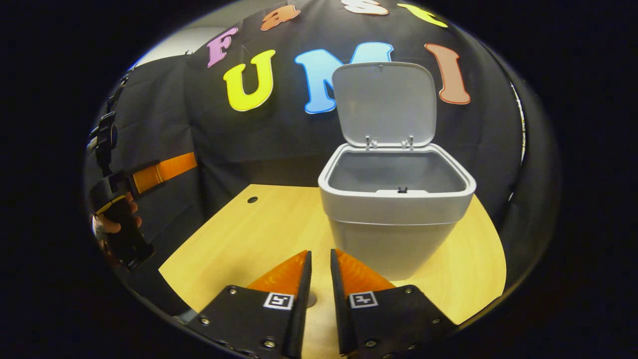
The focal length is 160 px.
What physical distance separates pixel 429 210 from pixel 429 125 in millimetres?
200

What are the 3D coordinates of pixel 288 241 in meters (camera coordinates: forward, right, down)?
(0.428, -0.090, 0.189)

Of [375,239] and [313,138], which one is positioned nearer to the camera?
[375,239]

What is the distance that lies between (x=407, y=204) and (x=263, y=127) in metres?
0.611

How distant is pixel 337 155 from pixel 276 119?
41.2cm

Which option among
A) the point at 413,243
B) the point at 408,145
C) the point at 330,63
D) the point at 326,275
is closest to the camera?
the point at 413,243

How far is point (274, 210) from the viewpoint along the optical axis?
57.8 centimetres

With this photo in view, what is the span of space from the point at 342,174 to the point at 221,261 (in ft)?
1.481

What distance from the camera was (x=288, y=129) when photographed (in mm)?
558

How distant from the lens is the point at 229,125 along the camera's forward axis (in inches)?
24.01

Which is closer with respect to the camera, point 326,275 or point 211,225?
point 326,275

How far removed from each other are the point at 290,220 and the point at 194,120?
853 millimetres

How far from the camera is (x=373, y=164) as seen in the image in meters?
0.316

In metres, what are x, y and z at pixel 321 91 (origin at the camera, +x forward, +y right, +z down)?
(0.440, 0.005, -0.341)

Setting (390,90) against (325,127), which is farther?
(325,127)

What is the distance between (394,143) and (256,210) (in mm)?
546

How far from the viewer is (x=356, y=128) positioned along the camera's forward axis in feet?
0.925

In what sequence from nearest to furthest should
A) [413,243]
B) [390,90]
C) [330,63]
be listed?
[413,243] < [390,90] < [330,63]

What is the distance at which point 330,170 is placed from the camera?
0.213 meters

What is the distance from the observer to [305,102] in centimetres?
48.2

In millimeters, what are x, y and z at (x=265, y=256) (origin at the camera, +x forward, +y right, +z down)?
(381, -151, 228)

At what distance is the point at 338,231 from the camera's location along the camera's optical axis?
0.200 meters

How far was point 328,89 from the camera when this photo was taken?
0.429 m
